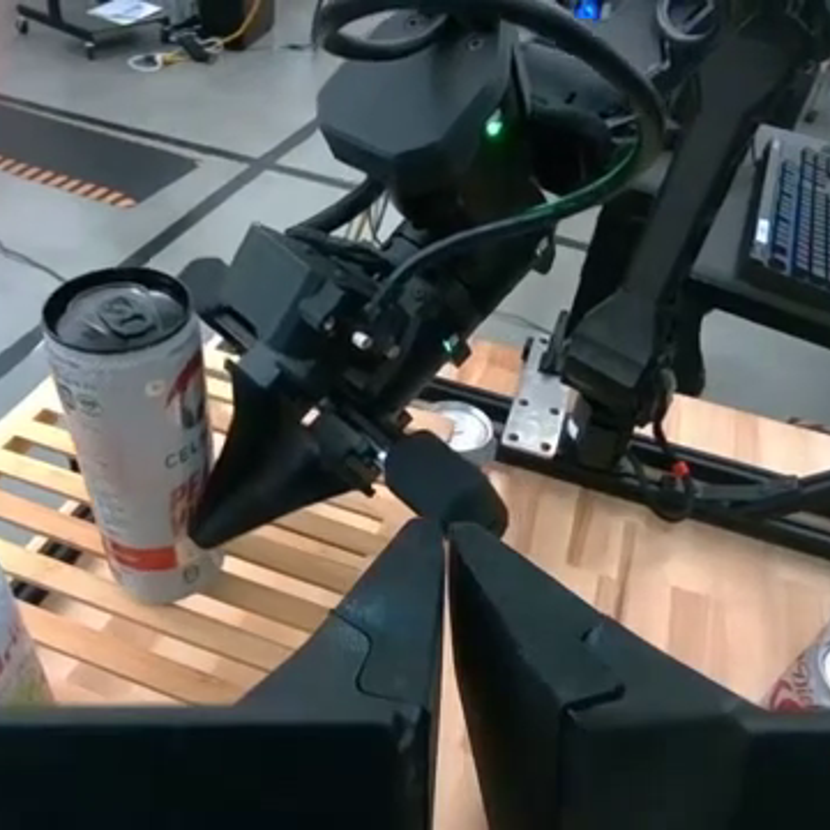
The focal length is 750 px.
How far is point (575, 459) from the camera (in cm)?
68.4
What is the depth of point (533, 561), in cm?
61.6
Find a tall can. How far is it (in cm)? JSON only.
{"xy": [132, 453], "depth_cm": 29.6}
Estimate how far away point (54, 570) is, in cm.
36.9
